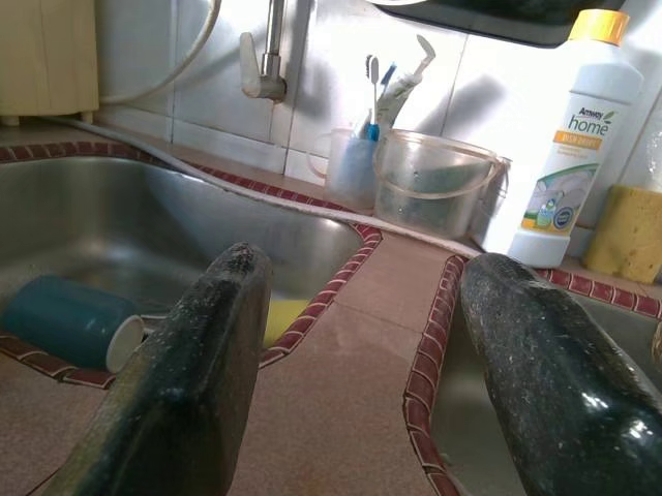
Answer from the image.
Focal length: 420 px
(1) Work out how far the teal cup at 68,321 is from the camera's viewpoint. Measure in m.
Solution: 0.363
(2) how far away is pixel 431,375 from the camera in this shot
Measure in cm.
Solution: 24.3
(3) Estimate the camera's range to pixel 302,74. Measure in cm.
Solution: 54.0
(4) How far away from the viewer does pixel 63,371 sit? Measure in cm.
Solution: 18.9
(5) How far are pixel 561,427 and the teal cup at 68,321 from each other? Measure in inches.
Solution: 16.0
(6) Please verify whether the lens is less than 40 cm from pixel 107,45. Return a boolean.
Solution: false
